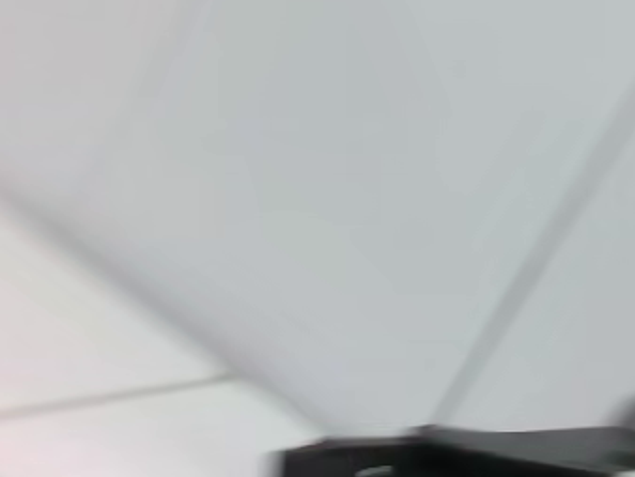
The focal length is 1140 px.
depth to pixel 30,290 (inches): 35.9
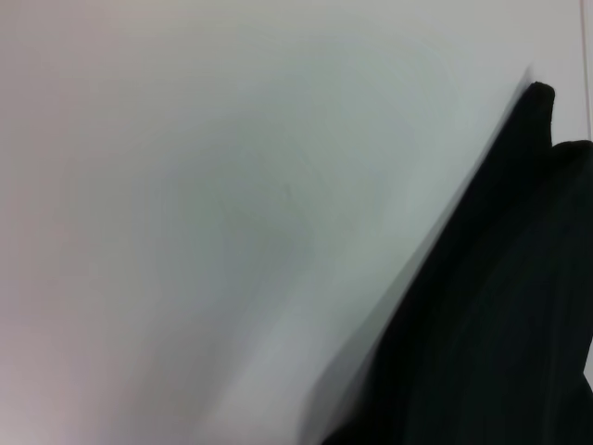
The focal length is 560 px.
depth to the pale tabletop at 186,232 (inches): 4.8
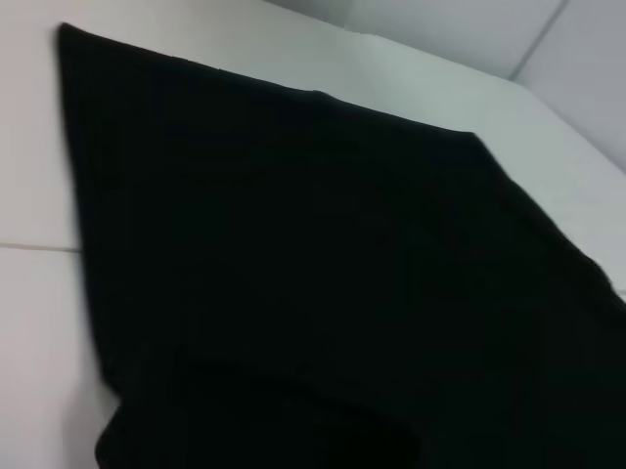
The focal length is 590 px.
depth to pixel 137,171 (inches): 15.9
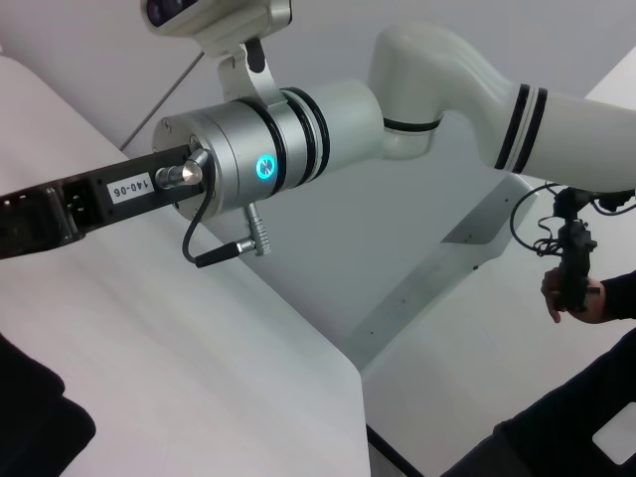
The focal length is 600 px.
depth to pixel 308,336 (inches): 28.2
